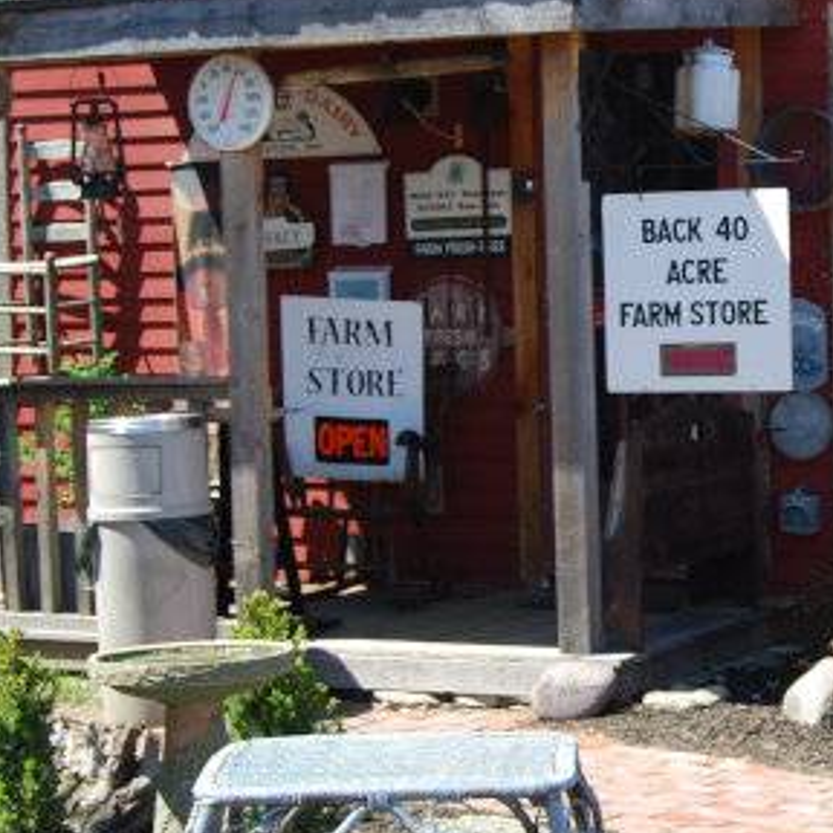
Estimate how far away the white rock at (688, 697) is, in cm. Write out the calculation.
Endpoints: (639, 701), (727, 698)
Actual size: about 36.1 cm
Size in pixels = sqrt((727 - 639)^2 + (701 - 698)^2) = 88 px
Focal length: about 2310 px
Distance from the camera = focal length * actual size / size in pixels = 2310 * 36.1 / 88 = 947.6 cm
